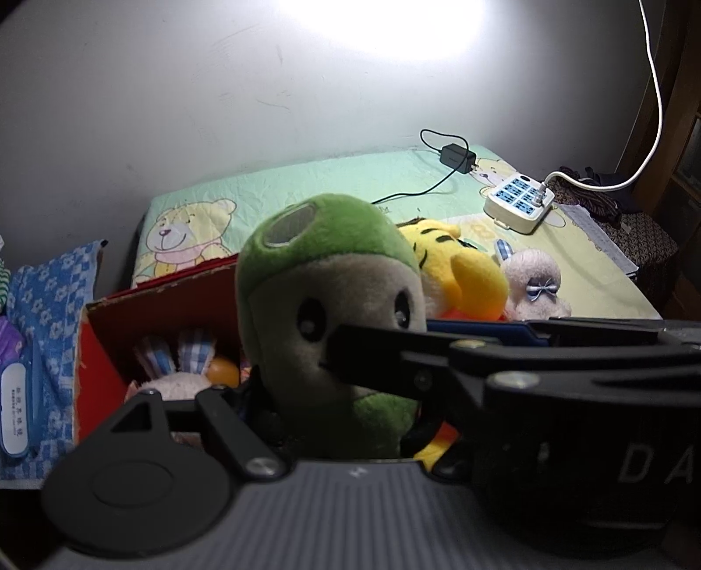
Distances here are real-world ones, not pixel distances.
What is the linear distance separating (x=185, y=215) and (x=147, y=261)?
10.8 centimetres

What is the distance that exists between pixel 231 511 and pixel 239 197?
1.717 ft

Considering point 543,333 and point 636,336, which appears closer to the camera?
point 636,336

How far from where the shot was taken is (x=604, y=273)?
0.44m

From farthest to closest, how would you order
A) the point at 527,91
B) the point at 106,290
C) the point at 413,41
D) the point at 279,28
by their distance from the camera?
the point at 527,91, the point at 106,290, the point at 413,41, the point at 279,28

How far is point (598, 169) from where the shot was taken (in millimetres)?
1001

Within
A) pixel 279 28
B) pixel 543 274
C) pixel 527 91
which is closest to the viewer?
pixel 543 274

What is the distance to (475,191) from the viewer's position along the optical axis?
0.56 m

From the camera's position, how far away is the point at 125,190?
46.3cm

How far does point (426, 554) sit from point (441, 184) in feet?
1.95

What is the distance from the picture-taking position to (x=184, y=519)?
4.1cm

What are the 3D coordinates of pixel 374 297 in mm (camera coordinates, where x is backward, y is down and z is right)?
(-105, 2, 4)

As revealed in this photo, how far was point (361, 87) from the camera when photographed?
521 mm

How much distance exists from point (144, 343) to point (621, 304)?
61.0cm

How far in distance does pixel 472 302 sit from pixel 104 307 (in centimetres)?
25.0

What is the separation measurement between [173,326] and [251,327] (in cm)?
16.2

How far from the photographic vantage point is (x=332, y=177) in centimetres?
55.4

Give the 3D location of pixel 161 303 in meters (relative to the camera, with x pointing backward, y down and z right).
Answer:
(-0.207, 0.008, -0.146)

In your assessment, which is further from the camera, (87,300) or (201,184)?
(201,184)

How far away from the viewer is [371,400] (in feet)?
0.33

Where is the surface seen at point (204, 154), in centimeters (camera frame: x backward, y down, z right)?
(-49.7, -24.4, -27.9)

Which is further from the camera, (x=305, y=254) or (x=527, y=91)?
(x=527, y=91)

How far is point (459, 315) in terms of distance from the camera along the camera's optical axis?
18.8 cm
